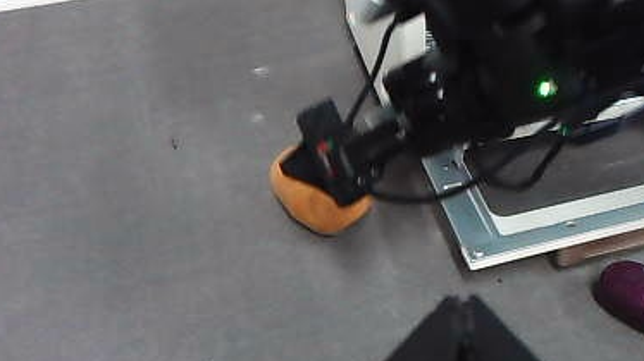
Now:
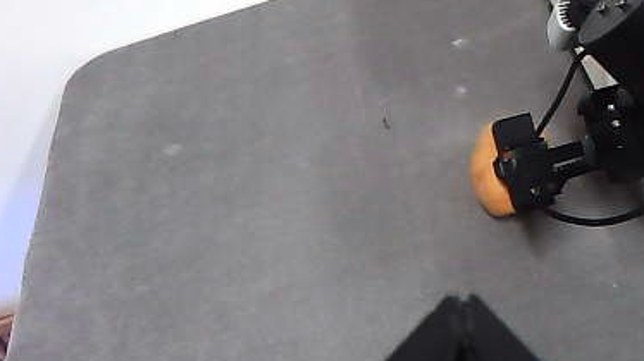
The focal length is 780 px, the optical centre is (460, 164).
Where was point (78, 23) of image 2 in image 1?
out of view
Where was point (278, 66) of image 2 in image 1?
[55, 72]
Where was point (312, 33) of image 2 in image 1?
[99, 43]
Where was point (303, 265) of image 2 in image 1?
[65, 284]
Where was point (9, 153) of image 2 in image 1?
out of view
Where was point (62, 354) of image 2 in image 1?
out of view
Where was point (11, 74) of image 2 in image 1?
out of view
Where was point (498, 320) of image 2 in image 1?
on the gripper
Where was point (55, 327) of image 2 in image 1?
out of view
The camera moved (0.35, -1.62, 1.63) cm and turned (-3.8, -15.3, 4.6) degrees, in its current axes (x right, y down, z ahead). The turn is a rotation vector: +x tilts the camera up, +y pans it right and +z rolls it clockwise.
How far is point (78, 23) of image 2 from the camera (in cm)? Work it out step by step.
In image 1: out of view, so can't triangulate
Estimated depth ≈ 87.9 cm
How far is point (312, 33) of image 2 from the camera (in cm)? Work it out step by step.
In image 1: (99, 43)
Lens distortion: small
Without the rotation = (99, 43) rotated by (3.8, 15.3, -4.6) degrees = (317, 21)
Parallax in y = 21 − 33 = -12 px
Pixels from centre = 21 − 164 = -143 px
Depth = (focal length × move down − pixels from centre × move ahead) ÷ parallax = (780 × (-1.62) − (-143) × 1.63) ÷ (-12) = (-1263.6 − (-233.09)) ÷ (-12) = -1030.51 ÷ (-12) = 85.9 cm
